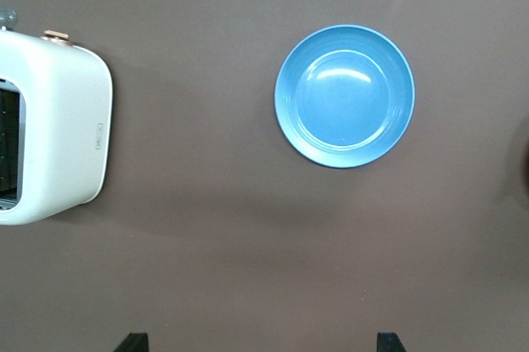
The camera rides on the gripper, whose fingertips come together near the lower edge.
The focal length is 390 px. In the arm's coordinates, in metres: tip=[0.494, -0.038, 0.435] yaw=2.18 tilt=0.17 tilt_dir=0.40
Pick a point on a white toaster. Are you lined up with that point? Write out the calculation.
White toaster: pixel (39, 91)
Spot straight below the gripper: (291, 163)
Error right in the picture ≈ -0.275 m
Error up in the picture ≈ 0.113 m
Picture right, in the arm's axes = (cos(yaw), sin(yaw)) = (cos(2.18), sin(2.18)) = (-0.572, 0.820)
Picture up, in the arm's axes = (-sin(yaw), cos(yaw)) = (-0.820, -0.572)
Move = error right * picture right + error up * picture up = -0.275 * (-0.572, 0.820) + 0.113 * (-0.820, -0.572) = (0.065, -0.290) m
New position = tip + move = (0.494, -0.038) + (0.065, -0.290) = (0.559, -0.328) m
Length of the move = sqrt(0.065^2 + (-0.290)^2) = 0.297 m
Lined up (within 0.02 m)? 0.297 >= 0.02, so no
